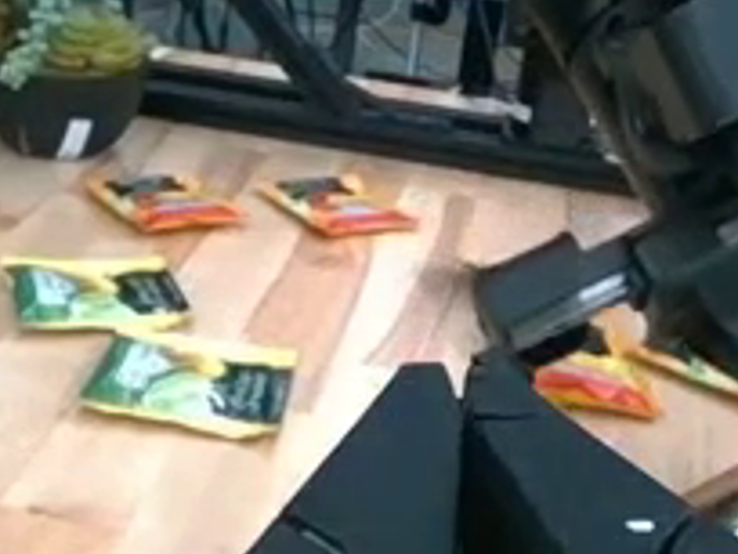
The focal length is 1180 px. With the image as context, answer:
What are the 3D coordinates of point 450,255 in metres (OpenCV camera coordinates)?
(0.043, -0.012, 0.628)

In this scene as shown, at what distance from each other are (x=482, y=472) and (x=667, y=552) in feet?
0.069

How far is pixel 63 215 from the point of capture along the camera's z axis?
608 millimetres

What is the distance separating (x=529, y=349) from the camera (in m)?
0.355

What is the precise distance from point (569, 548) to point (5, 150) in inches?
26.02

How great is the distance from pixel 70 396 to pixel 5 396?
0.078 feet

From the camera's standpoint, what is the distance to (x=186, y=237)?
60.3 cm

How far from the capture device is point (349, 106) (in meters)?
0.776

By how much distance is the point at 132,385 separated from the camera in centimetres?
46.0

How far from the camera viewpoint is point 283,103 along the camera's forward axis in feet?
2.599

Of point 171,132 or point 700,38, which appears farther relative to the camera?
point 171,132

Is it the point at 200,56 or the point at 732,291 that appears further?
the point at 200,56

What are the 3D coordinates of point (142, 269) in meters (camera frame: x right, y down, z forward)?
(-0.106, -0.004, 0.552)

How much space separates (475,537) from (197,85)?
74.5 centimetres

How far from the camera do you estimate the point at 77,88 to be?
0.656 meters

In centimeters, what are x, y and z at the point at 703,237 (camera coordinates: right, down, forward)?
(9.5, -1.2, 33.8)

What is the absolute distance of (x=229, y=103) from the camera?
0.782m

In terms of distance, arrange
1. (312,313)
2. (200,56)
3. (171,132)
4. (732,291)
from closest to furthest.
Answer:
1. (732,291)
2. (312,313)
3. (171,132)
4. (200,56)

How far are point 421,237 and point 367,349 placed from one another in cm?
14.2

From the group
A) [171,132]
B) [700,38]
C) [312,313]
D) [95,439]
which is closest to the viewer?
[700,38]

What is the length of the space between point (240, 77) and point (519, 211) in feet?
0.792

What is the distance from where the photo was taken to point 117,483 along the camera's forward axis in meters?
0.403
